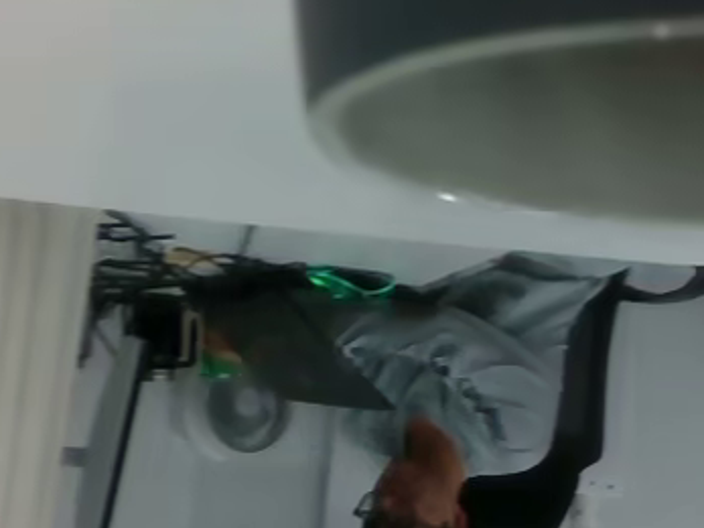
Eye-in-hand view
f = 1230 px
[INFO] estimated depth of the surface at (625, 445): 278cm
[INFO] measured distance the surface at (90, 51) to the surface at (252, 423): 207cm
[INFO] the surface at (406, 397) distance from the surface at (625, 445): 133cm
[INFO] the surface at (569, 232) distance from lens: 72cm
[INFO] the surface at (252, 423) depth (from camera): 246cm
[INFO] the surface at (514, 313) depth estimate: 159cm
